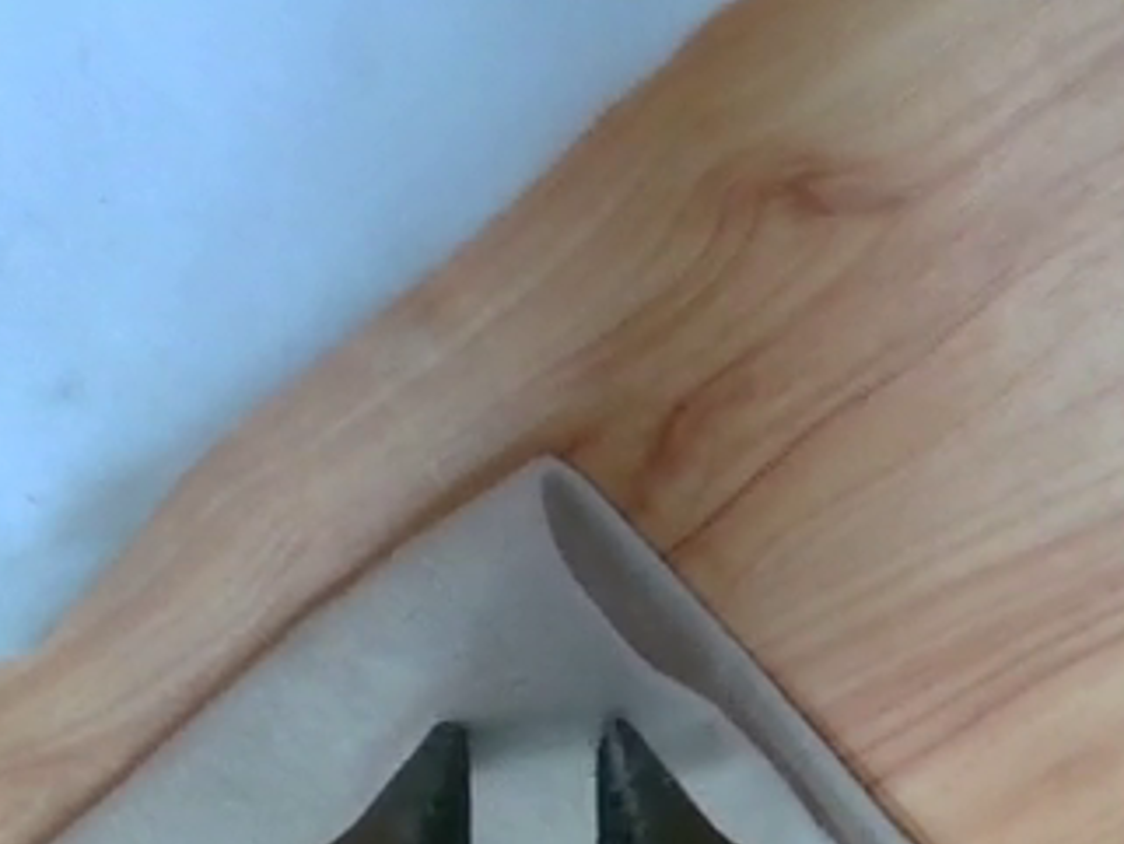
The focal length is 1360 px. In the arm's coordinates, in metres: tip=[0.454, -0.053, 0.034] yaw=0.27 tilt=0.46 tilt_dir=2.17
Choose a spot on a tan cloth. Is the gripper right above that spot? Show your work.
Tan cloth: pixel (526, 625)
Going straight down, the gripper lands at: (551, 718)
Error right in the image: about -0.003 m
Error up in the image: about 0.012 m
Image right, in the arm's axes = (cos(yaw), sin(yaw)) = (cos(0.27), sin(0.27)) = (0.964, 0.267)
Image up, in the arm's axes = (-sin(yaw), cos(yaw)) = (-0.267, 0.964)
Move = error right * image right + error up * image up = -0.003 * (0.964, 0.267) + 0.012 * (-0.267, 0.964) = (-0.006, 0.011) m
Target = tip + move = (0.454, -0.053) + (-0.006, 0.011) = (0.448, -0.042) m
Distance to move = sqrt((-0.006)^2 + 0.011^2) = 0.013 m
Lined up (within 0.02 m)? 0.013 < 0.02, so yes
